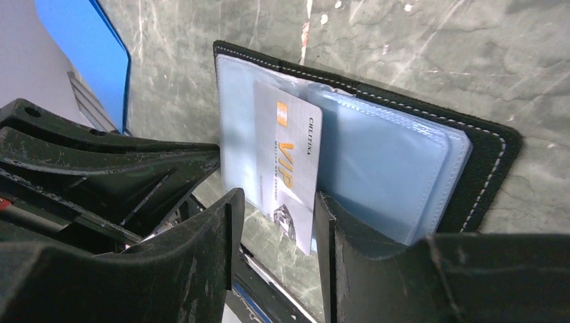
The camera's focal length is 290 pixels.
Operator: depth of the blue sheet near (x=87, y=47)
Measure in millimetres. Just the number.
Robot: 348
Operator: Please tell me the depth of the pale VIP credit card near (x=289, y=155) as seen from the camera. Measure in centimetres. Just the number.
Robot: 15.0
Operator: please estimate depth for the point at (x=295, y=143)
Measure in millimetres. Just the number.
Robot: 144
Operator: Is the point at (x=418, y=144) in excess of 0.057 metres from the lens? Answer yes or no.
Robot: yes
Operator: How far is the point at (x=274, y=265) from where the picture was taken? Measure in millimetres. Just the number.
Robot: 232
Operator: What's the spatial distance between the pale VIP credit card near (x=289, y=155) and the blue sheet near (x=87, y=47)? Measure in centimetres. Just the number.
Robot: 34.1
